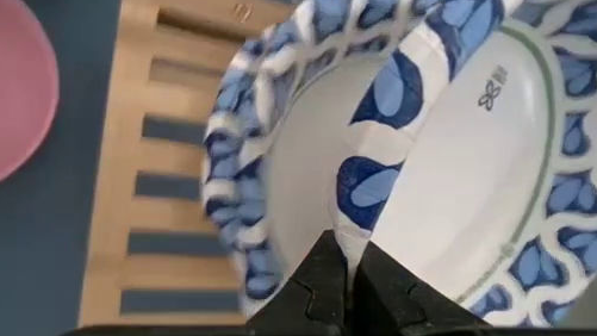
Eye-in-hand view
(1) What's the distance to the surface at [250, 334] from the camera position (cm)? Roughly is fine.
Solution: Roughly 3 cm from the viewpoint.
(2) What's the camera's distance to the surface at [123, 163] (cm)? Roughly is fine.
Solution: It's about 17 cm away.
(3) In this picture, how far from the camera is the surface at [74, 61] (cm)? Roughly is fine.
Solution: Depth: 30 cm.
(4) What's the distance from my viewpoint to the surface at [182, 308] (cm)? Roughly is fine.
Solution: It's roughly 19 cm from the lens.
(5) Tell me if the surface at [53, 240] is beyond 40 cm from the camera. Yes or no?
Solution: No
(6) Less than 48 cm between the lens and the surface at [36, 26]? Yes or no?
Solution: Yes
